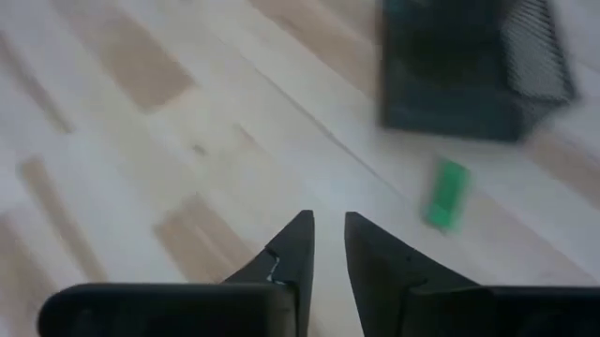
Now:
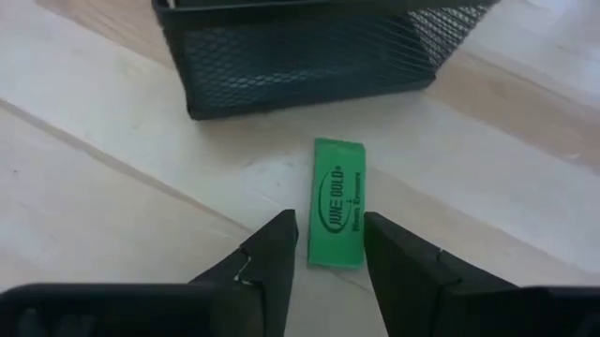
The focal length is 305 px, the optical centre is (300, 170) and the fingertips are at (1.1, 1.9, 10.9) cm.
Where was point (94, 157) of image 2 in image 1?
[326, 135]
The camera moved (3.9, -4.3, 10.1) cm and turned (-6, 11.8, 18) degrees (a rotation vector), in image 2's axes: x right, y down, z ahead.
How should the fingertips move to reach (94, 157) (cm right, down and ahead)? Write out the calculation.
In image 1: (326, 135)
Lens distortion: small
Corrected for the turn = (326, 135) rotated by (6, -11.8, -18) degrees = (246, 106)
Disparity in x = 246 − 94 = 152 px
Pixels from centre = 246 − 300 = -54 px
Depth = (focal length × move right − pixels from centre × move ahead) ÷ disparity = (305 × 3.9 − (-54) × 10.1) ÷ 152 = (1189.5 − (-545.4)) ÷ 152 = 1734.9 ÷ 152 = 11.4 cm
Right of the camera = (x − centre x) × depth ÷ focal length = (94 − 300) × 11.4 ÷ 305 = -7.7 cm
Down from the camera = (y − centre y) × depth ÷ focal length = (157 − 170) × 11.4 ÷ 305 = -0.5 cm
Offset = (right, down, depth) − fingertips = (-7.7, -0.5, 11.4) − (1.1, 1.9, 10.9) = (-8.8, -2.4, 0.5) cm
Between the fingers? no
